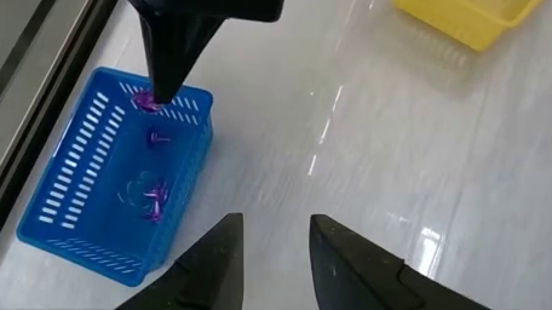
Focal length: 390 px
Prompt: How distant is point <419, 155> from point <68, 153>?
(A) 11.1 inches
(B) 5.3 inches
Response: (A)

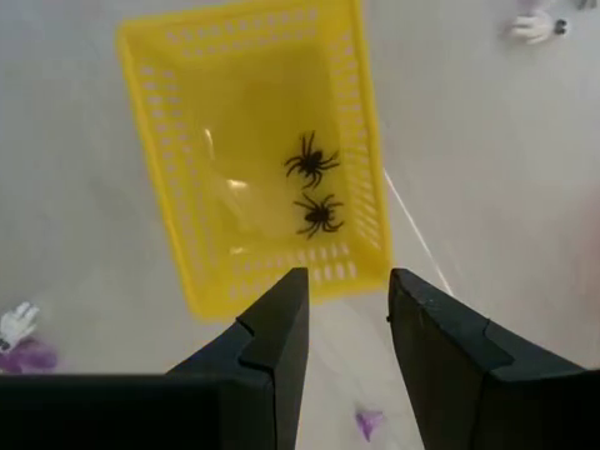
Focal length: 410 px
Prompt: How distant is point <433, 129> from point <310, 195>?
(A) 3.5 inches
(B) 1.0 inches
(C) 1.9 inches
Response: (A)

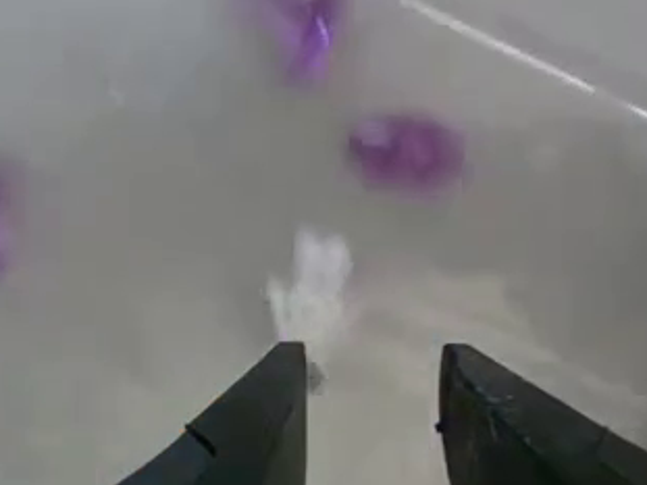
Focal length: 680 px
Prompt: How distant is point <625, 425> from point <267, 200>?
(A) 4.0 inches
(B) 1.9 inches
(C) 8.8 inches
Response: (A)

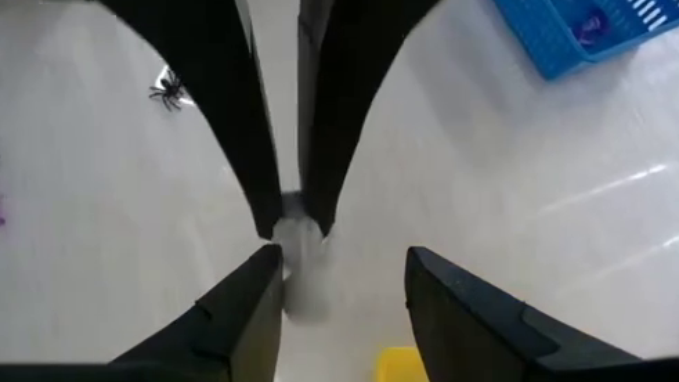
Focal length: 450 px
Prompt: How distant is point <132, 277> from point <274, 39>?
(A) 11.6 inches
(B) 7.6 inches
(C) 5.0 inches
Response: (B)

